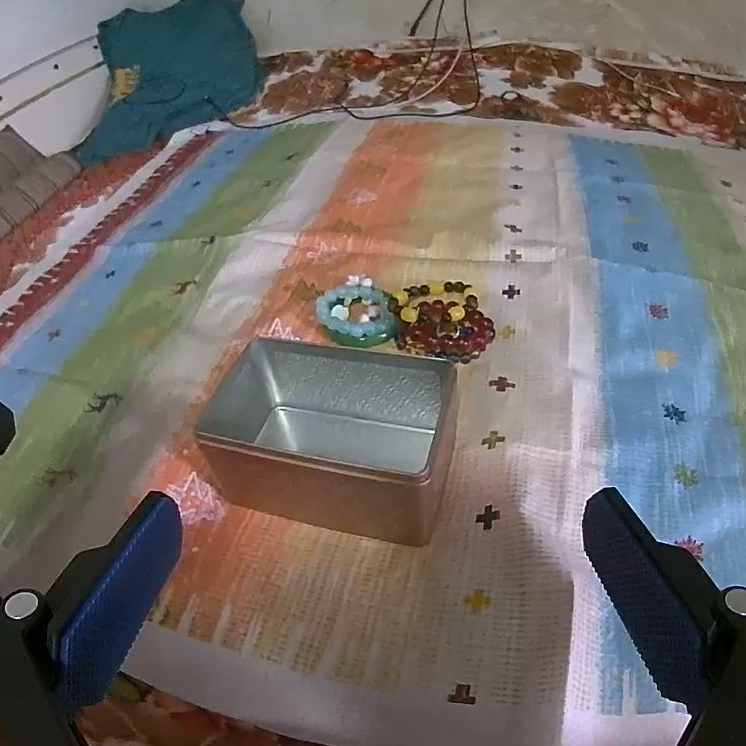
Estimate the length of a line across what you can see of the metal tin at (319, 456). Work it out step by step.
True size ≈ 11.3 cm
Opposite edges: (306, 521), (343, 347)
Apparent size = √((343 − 306)² + (521 − 347)²) = 178 px
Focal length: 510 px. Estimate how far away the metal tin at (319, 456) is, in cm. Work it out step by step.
Depth = focal length × true size / apparent size = 510 × 11.3 / 178 = 32.4 cm
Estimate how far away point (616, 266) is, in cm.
45.5
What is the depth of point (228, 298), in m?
0.47
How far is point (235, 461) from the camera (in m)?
0.28
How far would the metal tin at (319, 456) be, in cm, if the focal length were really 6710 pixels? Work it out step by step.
Depth = focal length × true size / apparent size = 6710 × 11.3 / 178 = 426.0 cm
